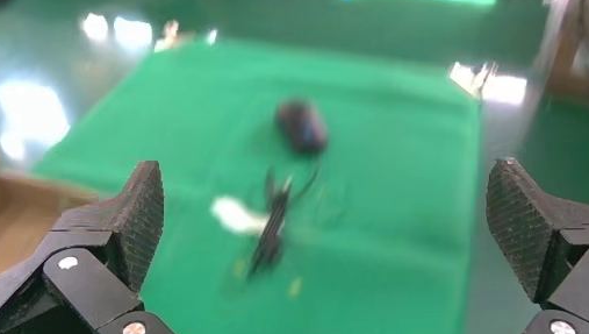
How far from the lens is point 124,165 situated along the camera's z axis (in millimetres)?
705

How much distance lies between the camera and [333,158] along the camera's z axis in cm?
70.2

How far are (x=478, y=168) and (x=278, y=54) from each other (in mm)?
403

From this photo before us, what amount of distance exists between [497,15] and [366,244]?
2366 mm

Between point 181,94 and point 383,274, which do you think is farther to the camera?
point 181,94

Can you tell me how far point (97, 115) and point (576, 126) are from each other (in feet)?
5.800

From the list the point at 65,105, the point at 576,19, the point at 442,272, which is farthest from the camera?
the point at 65,105

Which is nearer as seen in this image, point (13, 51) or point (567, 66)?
point (567, 66)

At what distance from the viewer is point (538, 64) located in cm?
207.0

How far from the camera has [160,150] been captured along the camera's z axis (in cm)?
72.8

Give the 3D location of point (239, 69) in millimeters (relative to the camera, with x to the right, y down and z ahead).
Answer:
(-95, -170, 873)

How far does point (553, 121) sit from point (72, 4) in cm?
264.6

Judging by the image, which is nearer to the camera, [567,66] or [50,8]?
[567,66]

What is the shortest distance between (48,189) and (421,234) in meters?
0.464

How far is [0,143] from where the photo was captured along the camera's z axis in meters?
2.036

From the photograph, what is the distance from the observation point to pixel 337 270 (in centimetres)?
57.3

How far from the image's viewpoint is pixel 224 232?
0.616m

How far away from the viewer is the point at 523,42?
237.3 cm

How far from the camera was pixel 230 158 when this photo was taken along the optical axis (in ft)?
2.327

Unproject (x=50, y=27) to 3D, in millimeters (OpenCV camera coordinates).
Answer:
(-1347, -770, 2752)

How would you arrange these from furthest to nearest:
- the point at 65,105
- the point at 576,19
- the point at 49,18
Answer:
the point at 49,18
the point at 65,105
the point at 576,19

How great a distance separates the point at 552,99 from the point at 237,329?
1.907 m

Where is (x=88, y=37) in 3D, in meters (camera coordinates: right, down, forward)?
(-1.091, -0.685, 2.651)
